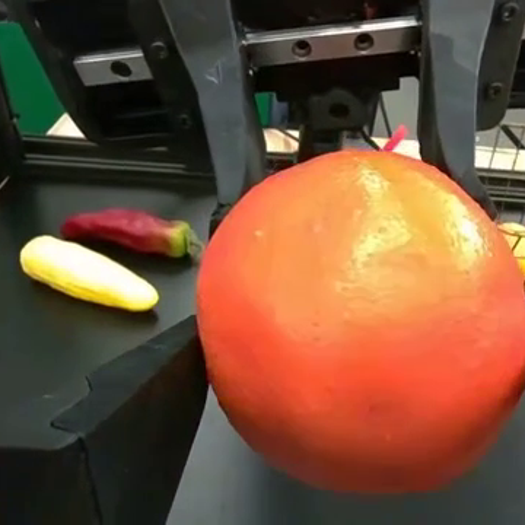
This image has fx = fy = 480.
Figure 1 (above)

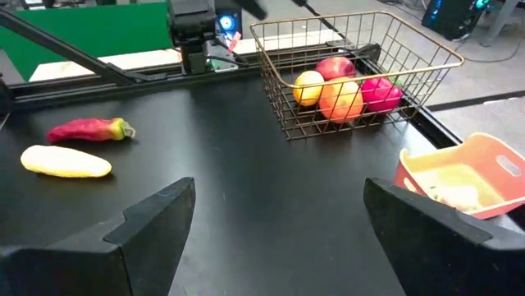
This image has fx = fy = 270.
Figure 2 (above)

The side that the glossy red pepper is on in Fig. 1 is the left.
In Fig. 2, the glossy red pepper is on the left.
